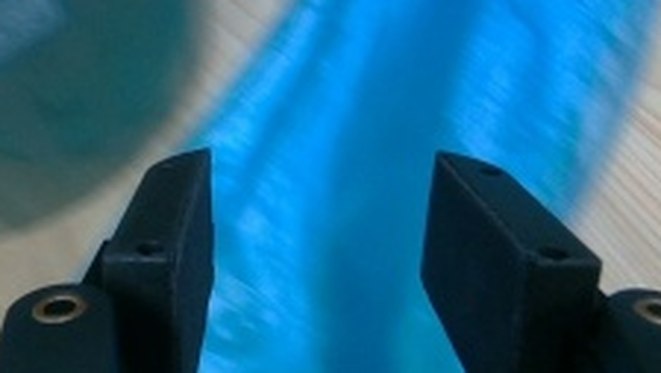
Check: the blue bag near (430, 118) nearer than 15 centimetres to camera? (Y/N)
N.
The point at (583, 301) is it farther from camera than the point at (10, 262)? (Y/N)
N.
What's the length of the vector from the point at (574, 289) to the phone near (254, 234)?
Not in this picture.
